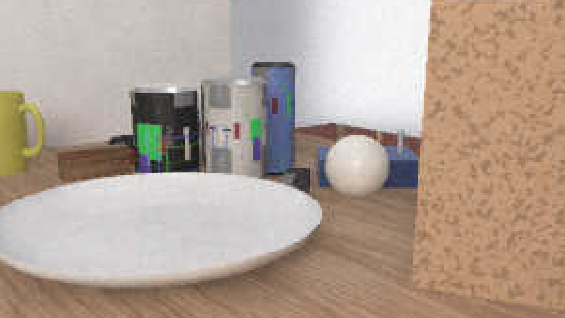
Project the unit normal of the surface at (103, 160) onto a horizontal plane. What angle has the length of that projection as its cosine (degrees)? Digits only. 0
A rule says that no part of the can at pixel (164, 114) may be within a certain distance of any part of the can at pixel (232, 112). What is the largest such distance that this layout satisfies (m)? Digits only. 0.03
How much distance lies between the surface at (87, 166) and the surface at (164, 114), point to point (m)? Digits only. 0.13
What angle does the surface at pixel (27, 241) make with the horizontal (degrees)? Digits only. 23
